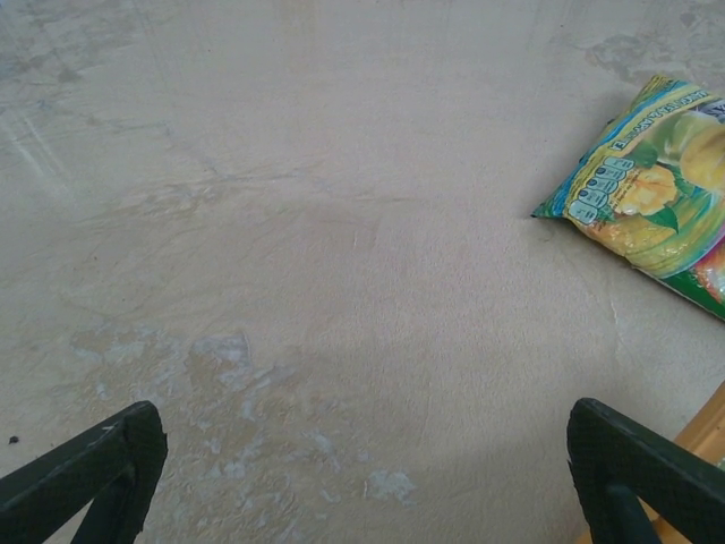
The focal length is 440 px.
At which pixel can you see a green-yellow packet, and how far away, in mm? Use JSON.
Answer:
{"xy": [657, 193], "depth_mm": 188}

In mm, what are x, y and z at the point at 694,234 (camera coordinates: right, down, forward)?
(138, -14, 179)

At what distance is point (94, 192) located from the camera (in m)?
0.232

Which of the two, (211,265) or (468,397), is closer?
(468,397)

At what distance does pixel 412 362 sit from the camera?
172 millimetres

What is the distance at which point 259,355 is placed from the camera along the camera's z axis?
0.175 m

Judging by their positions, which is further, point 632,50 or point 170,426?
point 632,50

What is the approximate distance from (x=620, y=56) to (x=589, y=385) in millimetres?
259

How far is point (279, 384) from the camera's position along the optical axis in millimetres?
167

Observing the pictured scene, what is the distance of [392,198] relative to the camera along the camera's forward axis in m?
0.225

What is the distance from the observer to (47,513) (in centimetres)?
6.2

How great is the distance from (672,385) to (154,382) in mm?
196

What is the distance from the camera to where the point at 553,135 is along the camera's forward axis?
254 millimetres

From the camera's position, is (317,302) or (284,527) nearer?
(284,527)

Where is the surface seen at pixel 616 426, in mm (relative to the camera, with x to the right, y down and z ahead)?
(45, 27, 75)

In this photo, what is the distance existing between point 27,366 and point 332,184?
0.155m

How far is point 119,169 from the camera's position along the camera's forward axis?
24.2 centimetres

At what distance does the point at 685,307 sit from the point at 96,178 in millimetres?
293
